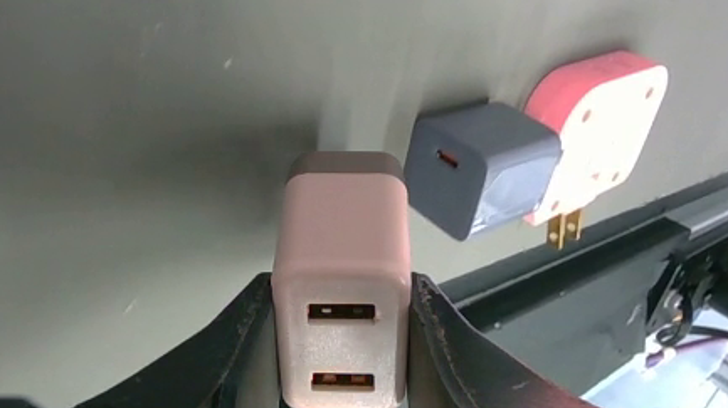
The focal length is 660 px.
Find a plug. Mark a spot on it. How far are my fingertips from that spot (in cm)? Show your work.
Where the fingertips would meet: at (342, 290), depth ≈ 14.9 cm
Plug: at (342, 262), depth ≈ 12.1 cm
Ahead = object depth - fingertip depth = 12.1 - 14.9 = -2.8 cm
Right of the fingertips ≈ 0.0 cm
Down from the fingertips ≈ -0.9 cm
Straight-line distance = sqrt(ahead^2 + right^2 + down^2) = sqrt((-2.8)^2 + 0.0^2 + (-0.9)^2) = 2.9 cm
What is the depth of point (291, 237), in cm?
12.7
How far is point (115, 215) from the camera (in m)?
0.137
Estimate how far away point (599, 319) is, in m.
0.386
